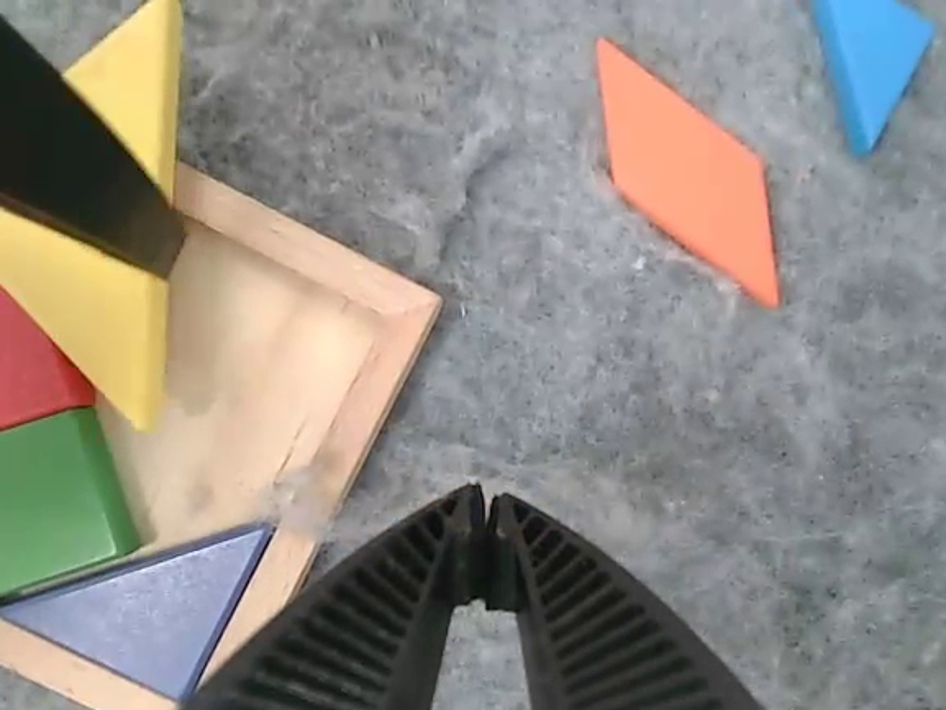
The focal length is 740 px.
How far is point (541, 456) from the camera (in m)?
0.184
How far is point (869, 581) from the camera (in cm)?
18.6
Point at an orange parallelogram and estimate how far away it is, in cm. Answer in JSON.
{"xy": [689, 163], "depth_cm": 17.7}
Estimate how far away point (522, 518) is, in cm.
12.8
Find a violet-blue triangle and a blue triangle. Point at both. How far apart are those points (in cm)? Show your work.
Violet-blue triangle: at (156, 605), depth ≈ 17.6 cm
Blue triangle: at (868, 58), depth ≈ 17.9 cm
Offset in the image plane ≈ 21.3 cm
Depth offset = 17.9 - 17.6 = 0.3 cm
Straight-line distance = √(offset in the image plane² + depth offset²) = √(21.3² + 0.3²) = 21.3 cm
